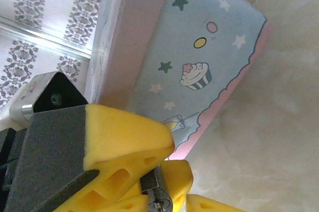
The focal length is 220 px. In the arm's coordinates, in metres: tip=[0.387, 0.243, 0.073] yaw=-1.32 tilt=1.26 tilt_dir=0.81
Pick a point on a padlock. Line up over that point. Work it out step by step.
Padlock: at (155, 194)
Going straight down, the gripper lands at: (166, 205)
Gap right in the picture ≈ -0.002 m
Gap up in the picture ≈ 0.005 m
Picture right, in the arm's axes = (cos(yaw), sin(yaw)) = (cos(-1.32), sin(-1.32)) = (0.248, -0.969)
Picture up, in the arm's axes = (-sin(yaw), cos(yaw)) = (0.969, 0.248)
Move = gap right × picture right + gap up × picture up = -0.002 × (0.248, -0.969) + 0.005 × (0.969, 0.248) = (0.004, 0.003) m
Goal = tip + move = (0.387, 0.243) + (0.004, 0.003) = (0.391, 0.246) m
Length of the move = √(0.004² + 0.003²) = 0.005 m
Already lined up (within 0.02 m)? 0.005 < 0.02, so yes
